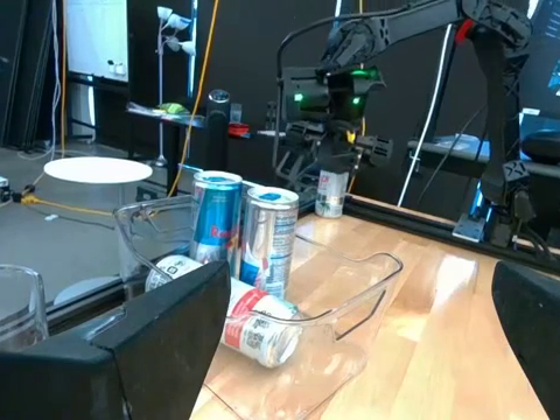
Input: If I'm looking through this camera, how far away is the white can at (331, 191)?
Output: Roughly 74.5cm
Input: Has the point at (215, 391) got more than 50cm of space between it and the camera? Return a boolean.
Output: False
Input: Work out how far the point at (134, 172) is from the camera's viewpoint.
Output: Roughly 171.2cm
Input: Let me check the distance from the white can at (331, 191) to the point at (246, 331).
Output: Roughly 46.9cm
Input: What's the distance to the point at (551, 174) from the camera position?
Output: Roughly 90.4cm
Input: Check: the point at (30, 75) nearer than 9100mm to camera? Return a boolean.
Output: True
